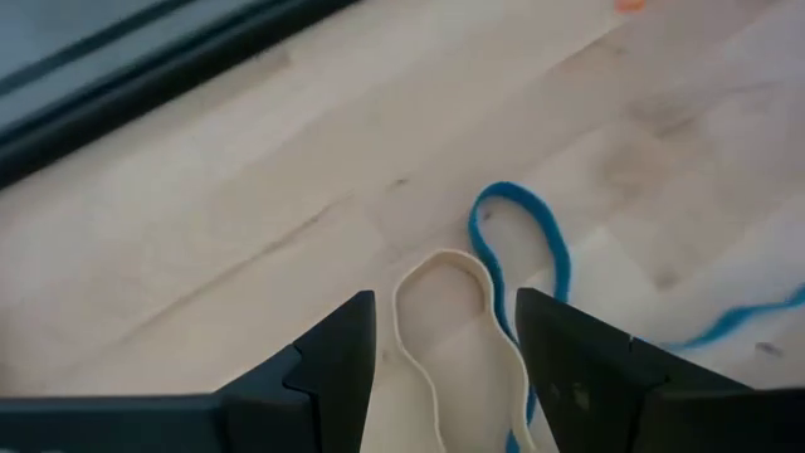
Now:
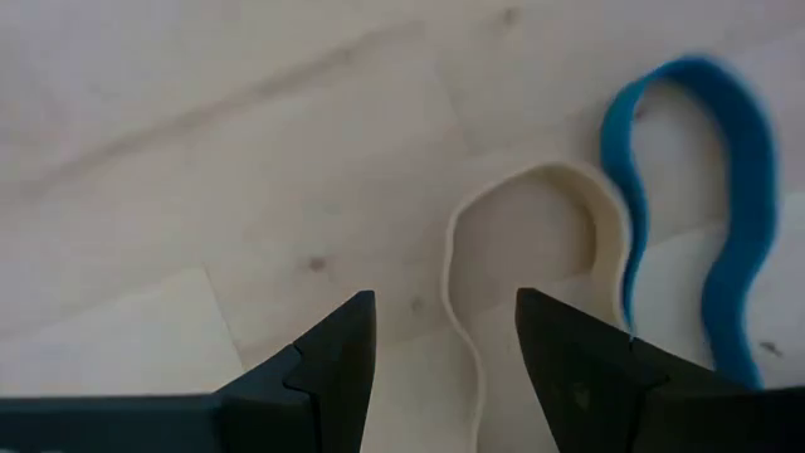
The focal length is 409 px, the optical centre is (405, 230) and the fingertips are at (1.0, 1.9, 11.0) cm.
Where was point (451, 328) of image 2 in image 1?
[409, 364]
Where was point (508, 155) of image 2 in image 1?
[417, 253]
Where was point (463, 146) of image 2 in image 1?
[389, 255]
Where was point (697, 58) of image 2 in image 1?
[506, 182]
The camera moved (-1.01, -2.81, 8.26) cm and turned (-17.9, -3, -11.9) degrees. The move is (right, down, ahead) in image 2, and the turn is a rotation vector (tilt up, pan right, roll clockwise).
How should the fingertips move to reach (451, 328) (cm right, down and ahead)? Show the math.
In image 1: (409, 364)
Lens distortion: small
With the camera's turn undone = (409, 364) rotated by (17.9, 3, 11.9) degrees = (416, 233)
Disparity in y = 233 - 328 = -95 px
Pixels from centre = 233 - 230 = 3 px
Depth = (focal length * move down - pixels from centre * move ahead) / disparity = (409 * (-2.81) - 3 * 8.26) / (-95) = (-1149.29 - 24.78) / (-95) = -1174.07 / (-95) = 12.4 cm
Right of the camera = (x - centre x) * depth / focal length = (451 - 405) * 12.4 / 409 = 1.4 cm
Down from the camera = (y - centre y) * depth / focal length = (328 - 230) * 12.4 / 409 = 3.0 cm
Offset = (right, down, depth) - fingertips = (1.4, 3.0, 12.4) - (1.0, 1.9, 11.0) = (0.4, 1.1, 1.4) cm
Between the fingers? maybe
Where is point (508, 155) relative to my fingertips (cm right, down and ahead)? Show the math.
In image 1: (417, 253)
Lens distortion: small
With the camera's turn undone = (417, 253) rotated by (17.9, 3, 11.9) degrees = (448, 128)
Disparity in x = 448 - 508 = -60 px
Pixels from centre = 448 - 405 = 43 px
Depth = (focal length * move right - pixels from centre * move ahead) / disparity = (409 * (-1.01) - 43 * 8.26) / (-60) = (-413.09 - 355.18) / (-60) = -768.27 / (-60) = 12.8 cm
Right of the camera = (x - centre x) * depth / focal length = (508 - 405) * 12.8 / 409 = 3.2 cm
Down from the camera = (y - centre y) * depth / focal length = (155 - 230) * 12.8 / 409 = -2.3 cm
Offset = (right, down, depth) - fingertips = (3.2, -2.3, 12.8) - (1.0, 1.9, 11.0) = (2.2, -4.2, 1.8) cm
Between the fingers? no
